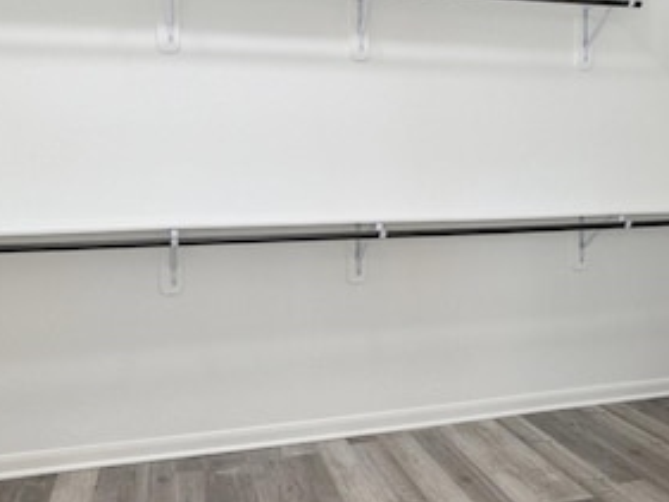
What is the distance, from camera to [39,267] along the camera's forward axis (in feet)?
6.97

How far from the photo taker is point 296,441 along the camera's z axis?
242 centimetres

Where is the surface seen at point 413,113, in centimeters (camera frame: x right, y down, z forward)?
(29, -53, 241)

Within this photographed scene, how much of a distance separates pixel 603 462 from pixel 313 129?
59.1 inches

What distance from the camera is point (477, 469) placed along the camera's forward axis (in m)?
2.22

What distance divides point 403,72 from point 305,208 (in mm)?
629

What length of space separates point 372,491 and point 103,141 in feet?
4.61

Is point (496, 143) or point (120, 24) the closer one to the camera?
point (120, 24)

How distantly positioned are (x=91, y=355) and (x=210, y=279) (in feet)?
1.52

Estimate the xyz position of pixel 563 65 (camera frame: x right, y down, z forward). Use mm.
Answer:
(914, -751, 2558)

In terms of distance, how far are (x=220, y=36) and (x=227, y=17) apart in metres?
0.07

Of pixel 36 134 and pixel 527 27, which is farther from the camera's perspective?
pixel 527 27

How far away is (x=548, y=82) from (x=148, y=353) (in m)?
1.83

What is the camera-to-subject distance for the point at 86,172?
82.9 inches

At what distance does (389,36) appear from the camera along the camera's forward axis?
2.35 metres

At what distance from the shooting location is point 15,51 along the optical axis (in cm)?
200

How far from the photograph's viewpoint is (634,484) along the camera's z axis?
212 cm

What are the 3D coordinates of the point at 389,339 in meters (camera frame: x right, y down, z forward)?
(0.21, 0.32, 2.50)

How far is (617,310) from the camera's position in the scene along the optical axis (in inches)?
109

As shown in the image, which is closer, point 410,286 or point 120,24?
point 120,24

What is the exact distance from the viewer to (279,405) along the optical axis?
241 cm
